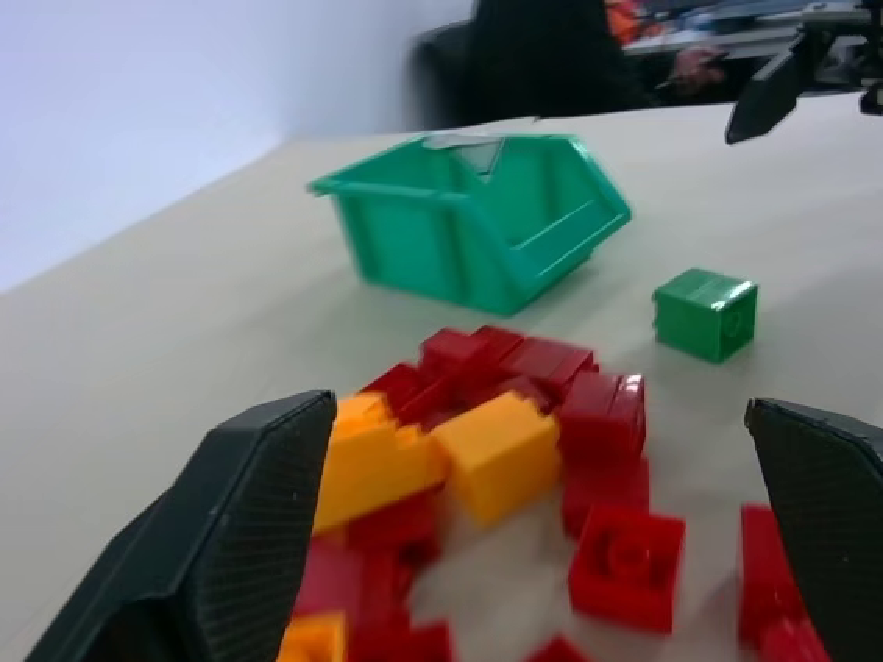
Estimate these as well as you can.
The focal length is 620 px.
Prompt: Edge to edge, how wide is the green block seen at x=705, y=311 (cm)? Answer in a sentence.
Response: I'd put it at 4.6 centimeters.

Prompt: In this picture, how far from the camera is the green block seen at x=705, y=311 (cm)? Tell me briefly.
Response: Close to 26.7 centimeters.

